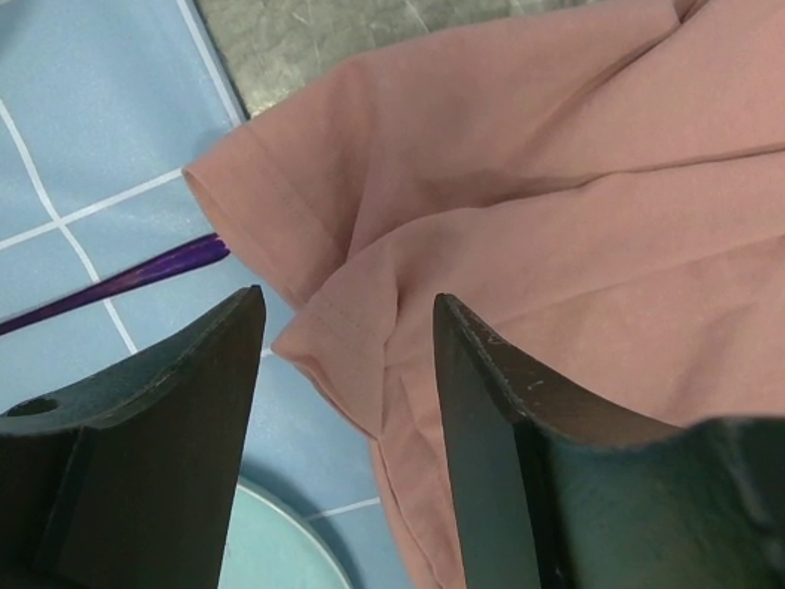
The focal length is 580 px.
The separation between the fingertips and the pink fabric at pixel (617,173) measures 14 centimetres.
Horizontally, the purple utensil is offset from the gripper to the left.
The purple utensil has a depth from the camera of 23 centimetres.
